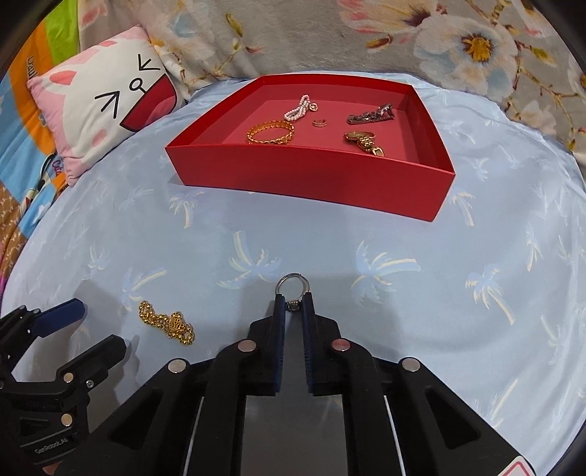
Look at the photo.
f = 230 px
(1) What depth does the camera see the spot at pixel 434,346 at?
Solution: 10.3cm
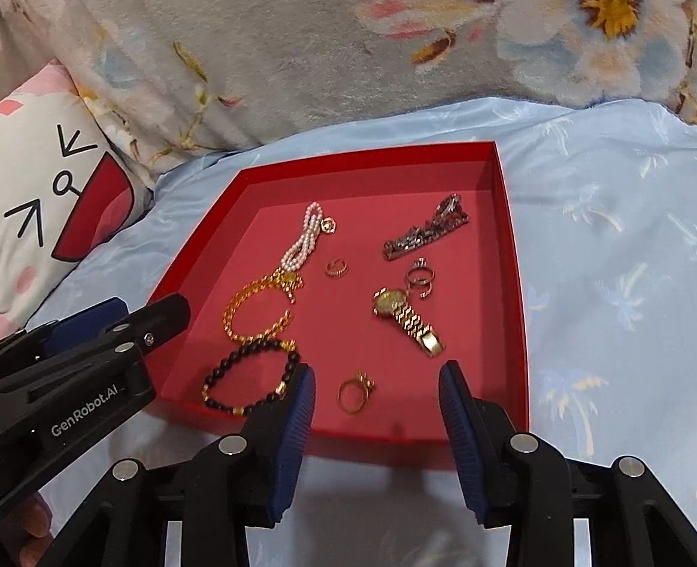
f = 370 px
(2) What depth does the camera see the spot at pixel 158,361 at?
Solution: 24.6cm
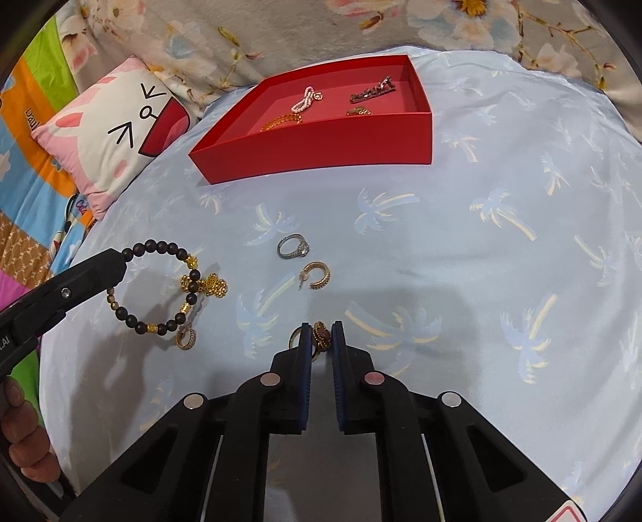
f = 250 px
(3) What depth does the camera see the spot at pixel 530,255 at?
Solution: 11.8cm
